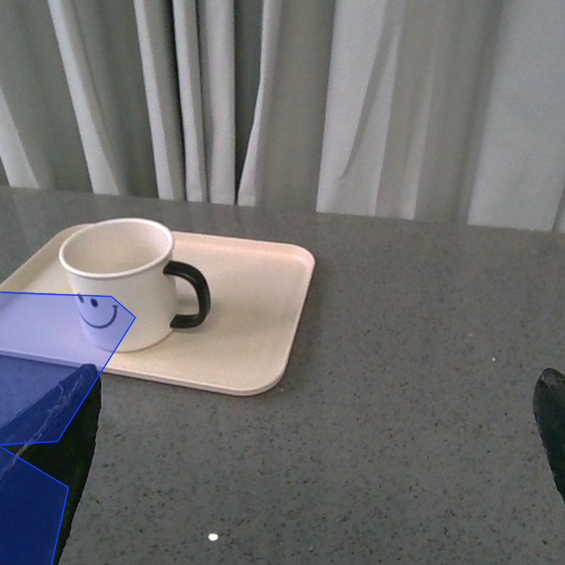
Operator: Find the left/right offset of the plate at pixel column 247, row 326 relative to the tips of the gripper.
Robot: 3.4 cm to the left
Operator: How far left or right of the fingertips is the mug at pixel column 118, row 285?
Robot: 12.9 cm to the left
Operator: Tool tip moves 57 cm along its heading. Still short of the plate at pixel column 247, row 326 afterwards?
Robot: No
